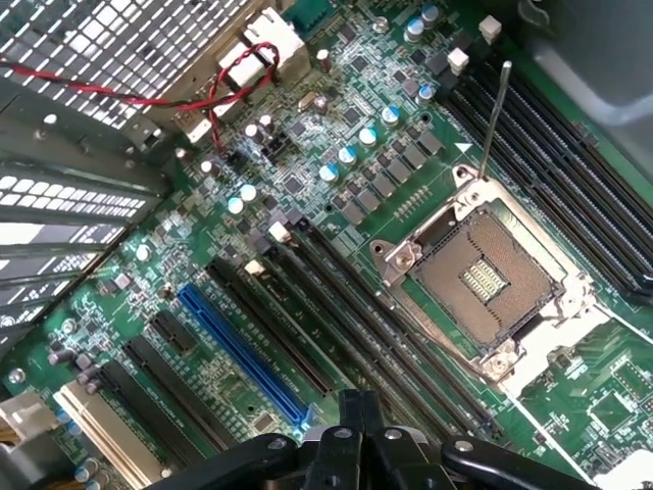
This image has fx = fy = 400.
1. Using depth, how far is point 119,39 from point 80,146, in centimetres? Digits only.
4.6
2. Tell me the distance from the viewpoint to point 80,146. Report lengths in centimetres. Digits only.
15.6
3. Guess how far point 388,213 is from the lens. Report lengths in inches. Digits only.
8.1
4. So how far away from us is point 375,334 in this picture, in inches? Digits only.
8.0
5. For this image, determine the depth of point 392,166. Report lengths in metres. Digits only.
0.198
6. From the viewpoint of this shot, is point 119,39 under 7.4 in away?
yes
